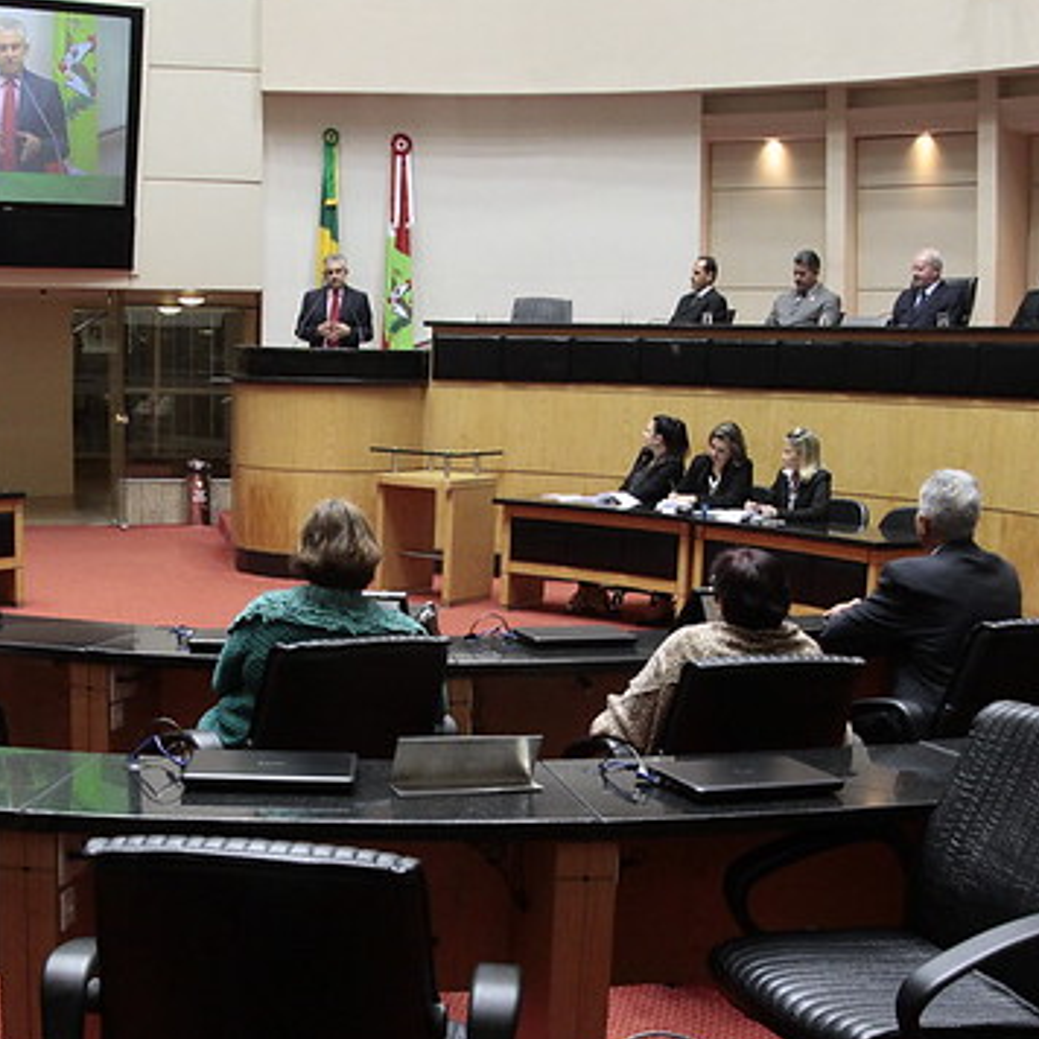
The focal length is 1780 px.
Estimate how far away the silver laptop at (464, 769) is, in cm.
358.0
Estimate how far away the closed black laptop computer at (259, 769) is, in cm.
360.9
